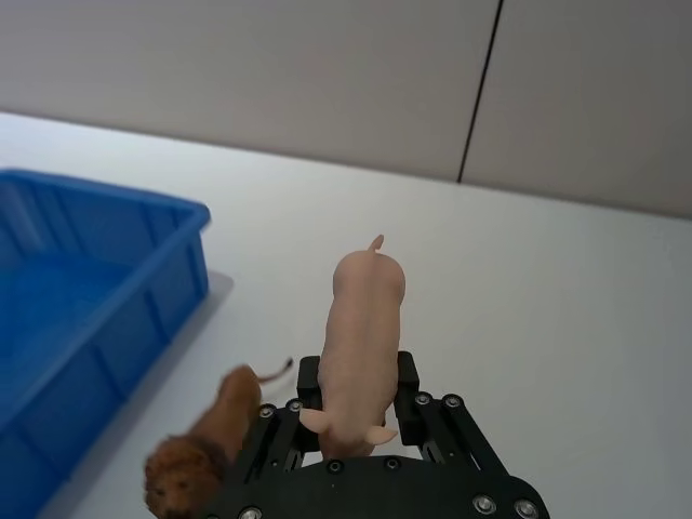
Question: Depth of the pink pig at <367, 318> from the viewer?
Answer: Looks like 16.0 centimetres.

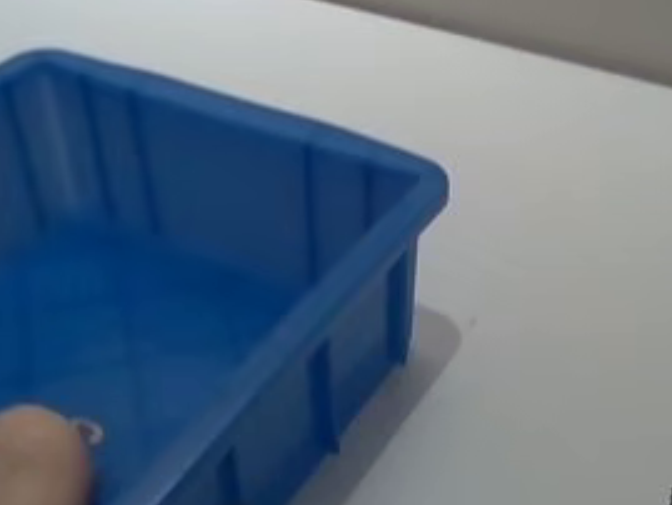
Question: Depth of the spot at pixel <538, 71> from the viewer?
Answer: Looks like 52.3 centimetres.

